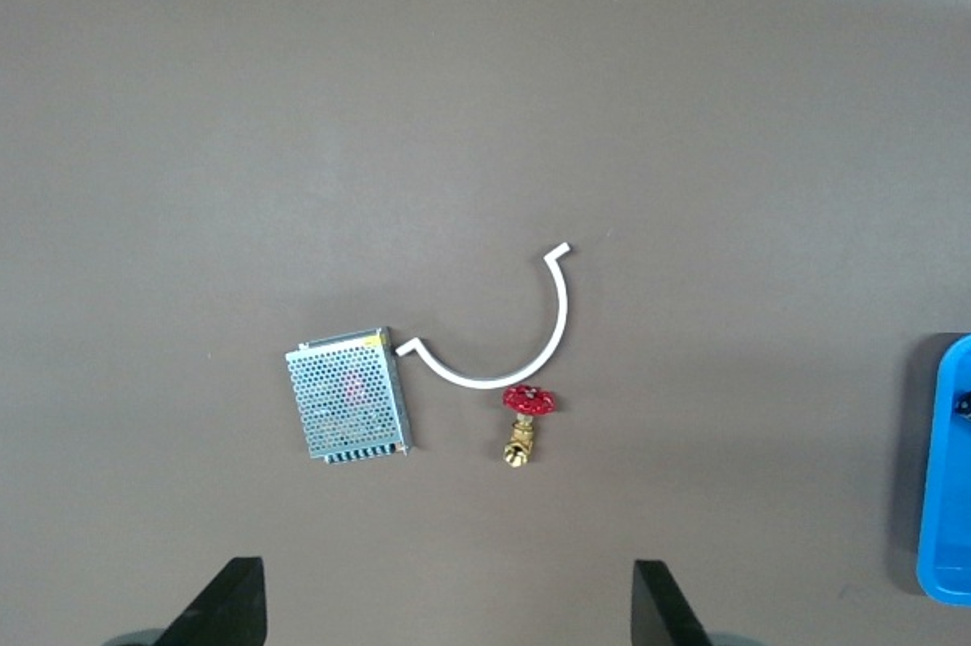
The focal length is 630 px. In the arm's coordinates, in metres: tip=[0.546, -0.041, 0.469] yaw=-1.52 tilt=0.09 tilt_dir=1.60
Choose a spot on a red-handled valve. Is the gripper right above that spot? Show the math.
Red-handled valve: pixel (523, 399)
Where the gripper would land: (519, 381)
Offset right in the image: about 0.004 m
Offset up in the image: about -0.014 m
Image right, in the arm's axes = (cos(yaw), sin(yaw)) = (cos(-1.52), sin(-1.52)) = (0.051, -0.999)
Image up, in the arm's axes = (-sin(yaw), cos(yaw)) = (0.999, 0.051)
Move = offset right * image right + offset up * image up = 0.004 * (0.051, -0.999) + (-0.014) * (0.999, 0.051) = (-0.014, -0.005) m
Goal = tip + move = (0.546, -0.041) + (-0.014, -0.005) = (0.532, -0.046) m
Length of the move = sqrt((-0.014)^2 + (-0.005)^2) = 0.015 m
Lined up (within 0.02 m)? 0.015 < 0.02, so yes
